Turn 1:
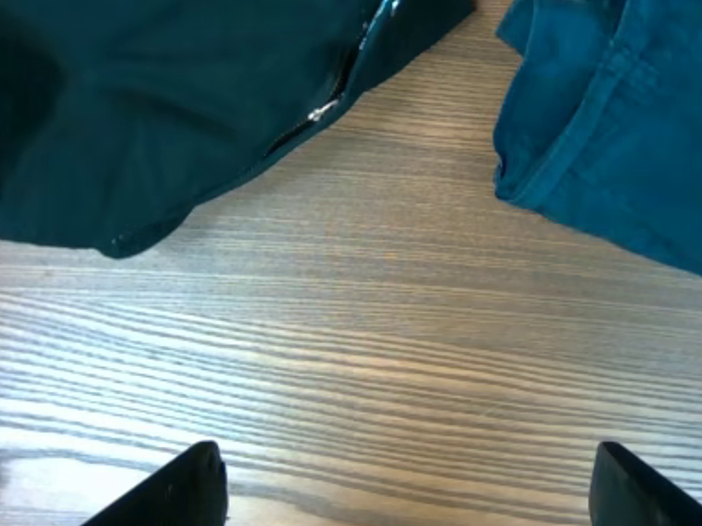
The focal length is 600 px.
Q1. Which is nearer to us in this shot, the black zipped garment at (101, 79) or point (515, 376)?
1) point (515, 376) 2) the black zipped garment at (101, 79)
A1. 2

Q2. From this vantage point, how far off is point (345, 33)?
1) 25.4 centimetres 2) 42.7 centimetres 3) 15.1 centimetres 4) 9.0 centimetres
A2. 1

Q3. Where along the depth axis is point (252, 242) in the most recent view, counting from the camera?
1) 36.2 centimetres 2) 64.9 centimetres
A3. 1

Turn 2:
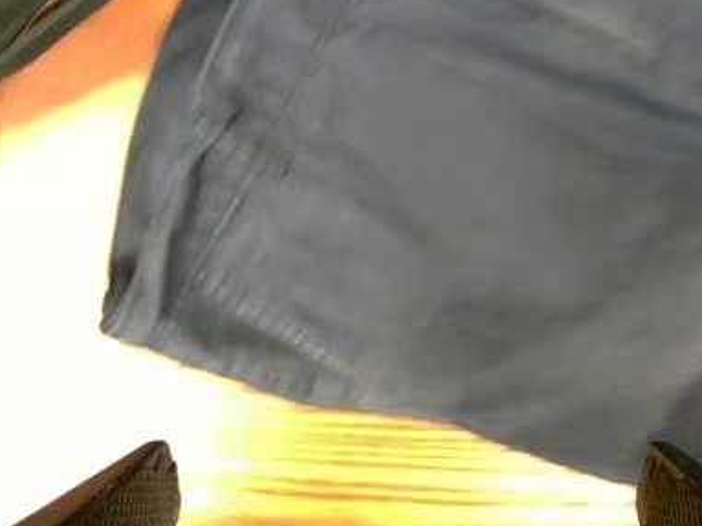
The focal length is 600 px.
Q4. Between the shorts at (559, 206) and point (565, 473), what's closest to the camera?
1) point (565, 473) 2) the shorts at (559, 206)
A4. 2

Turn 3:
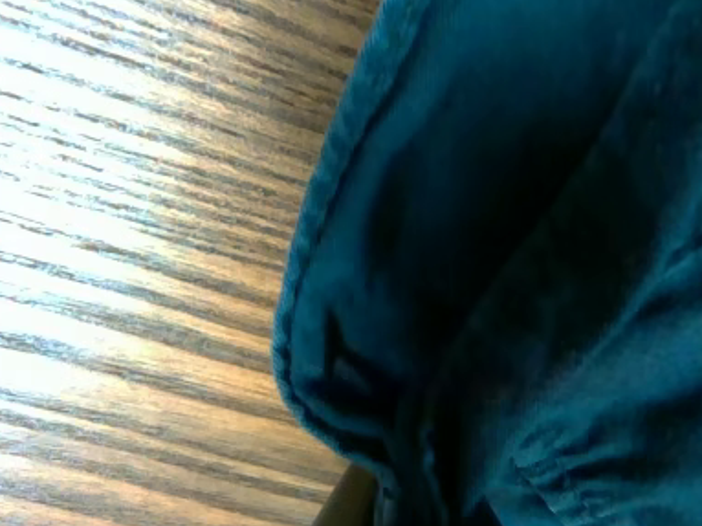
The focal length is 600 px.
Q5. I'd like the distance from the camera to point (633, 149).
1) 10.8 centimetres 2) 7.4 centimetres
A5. 2

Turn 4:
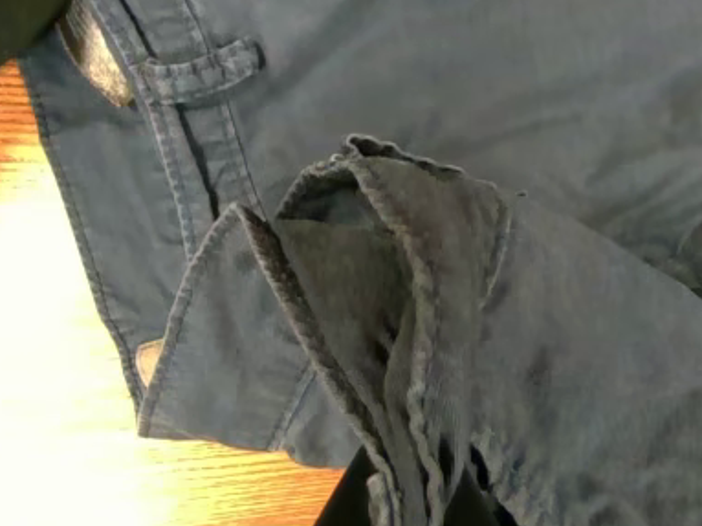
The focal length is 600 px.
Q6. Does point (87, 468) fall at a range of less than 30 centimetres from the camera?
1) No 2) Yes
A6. 2

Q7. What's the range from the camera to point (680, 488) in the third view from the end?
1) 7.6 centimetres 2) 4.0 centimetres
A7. 1

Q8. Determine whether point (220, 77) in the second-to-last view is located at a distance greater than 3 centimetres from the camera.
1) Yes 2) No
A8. 1

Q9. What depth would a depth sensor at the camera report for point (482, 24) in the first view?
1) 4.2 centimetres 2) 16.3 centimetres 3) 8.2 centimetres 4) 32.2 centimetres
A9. 4

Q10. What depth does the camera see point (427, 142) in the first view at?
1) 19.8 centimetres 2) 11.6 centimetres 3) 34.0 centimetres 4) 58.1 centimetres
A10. 3

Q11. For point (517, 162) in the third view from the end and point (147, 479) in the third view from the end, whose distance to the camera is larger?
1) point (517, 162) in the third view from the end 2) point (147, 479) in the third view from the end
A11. 1

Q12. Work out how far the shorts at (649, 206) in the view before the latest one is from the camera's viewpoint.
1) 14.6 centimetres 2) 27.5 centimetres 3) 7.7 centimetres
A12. 3

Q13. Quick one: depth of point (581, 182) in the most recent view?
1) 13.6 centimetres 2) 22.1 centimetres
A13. 2

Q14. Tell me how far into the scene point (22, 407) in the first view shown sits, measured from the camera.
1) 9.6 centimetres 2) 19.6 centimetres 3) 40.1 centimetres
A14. 3

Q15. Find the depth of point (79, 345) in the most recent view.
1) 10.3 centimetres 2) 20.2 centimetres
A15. 2

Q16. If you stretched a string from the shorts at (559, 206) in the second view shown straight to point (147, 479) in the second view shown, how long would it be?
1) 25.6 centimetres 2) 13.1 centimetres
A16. 1

